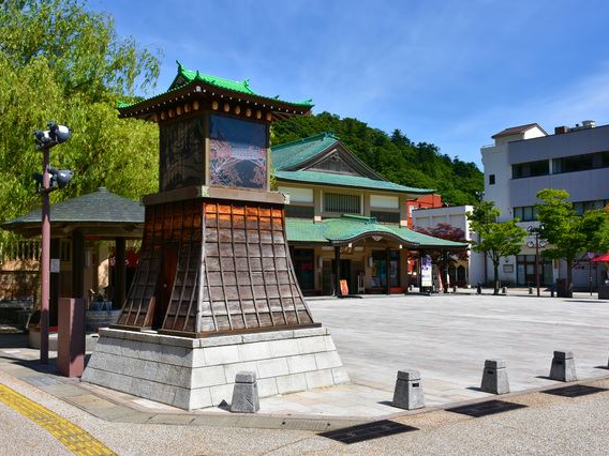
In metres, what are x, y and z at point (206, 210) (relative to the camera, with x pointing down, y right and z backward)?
(-0.33, -1.81, -11.10)

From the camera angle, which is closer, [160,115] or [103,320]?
[160,115]

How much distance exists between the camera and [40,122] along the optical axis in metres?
19.3

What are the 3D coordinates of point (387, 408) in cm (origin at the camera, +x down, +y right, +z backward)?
(281, 129, -938)

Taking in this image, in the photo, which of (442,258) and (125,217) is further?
(442,258)

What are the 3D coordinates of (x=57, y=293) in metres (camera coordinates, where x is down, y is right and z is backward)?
(2.36, -8.84, -21.44)

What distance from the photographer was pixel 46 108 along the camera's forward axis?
63.3ft

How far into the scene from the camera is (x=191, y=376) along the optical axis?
9507mm

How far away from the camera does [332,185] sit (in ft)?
142

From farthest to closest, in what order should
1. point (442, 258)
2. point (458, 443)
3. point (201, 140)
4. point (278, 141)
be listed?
point (278, 141)
point (442, 258)
point (201, 140)
point (458, 443)

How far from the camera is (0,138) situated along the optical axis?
1931 centimetres

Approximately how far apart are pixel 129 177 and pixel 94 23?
22.0 feet

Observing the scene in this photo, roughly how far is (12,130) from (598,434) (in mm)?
18243

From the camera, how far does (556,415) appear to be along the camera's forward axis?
891cm

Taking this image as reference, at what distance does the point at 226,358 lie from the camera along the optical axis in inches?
396

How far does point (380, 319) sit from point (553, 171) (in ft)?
136

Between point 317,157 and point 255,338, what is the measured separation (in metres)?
35.3

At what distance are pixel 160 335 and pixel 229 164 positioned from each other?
3.47 metres

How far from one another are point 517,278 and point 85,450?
59.5 metres

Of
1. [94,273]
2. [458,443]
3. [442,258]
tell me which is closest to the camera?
[458,443]

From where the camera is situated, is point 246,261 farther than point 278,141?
No

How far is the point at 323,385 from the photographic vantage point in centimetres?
1102

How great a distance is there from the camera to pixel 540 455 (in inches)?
277
